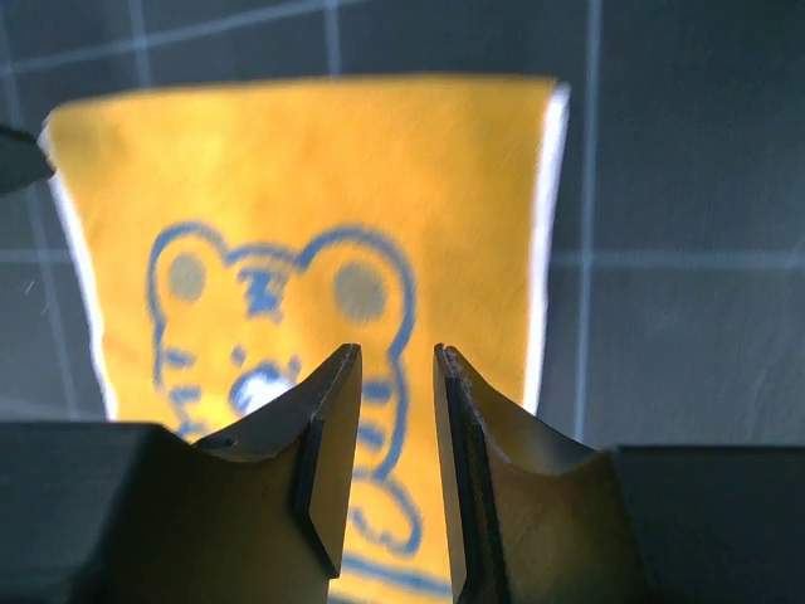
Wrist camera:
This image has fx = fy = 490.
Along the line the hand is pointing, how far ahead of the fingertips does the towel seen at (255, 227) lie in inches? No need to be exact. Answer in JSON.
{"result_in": 4}

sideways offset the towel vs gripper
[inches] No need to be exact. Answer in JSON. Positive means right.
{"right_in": -3}

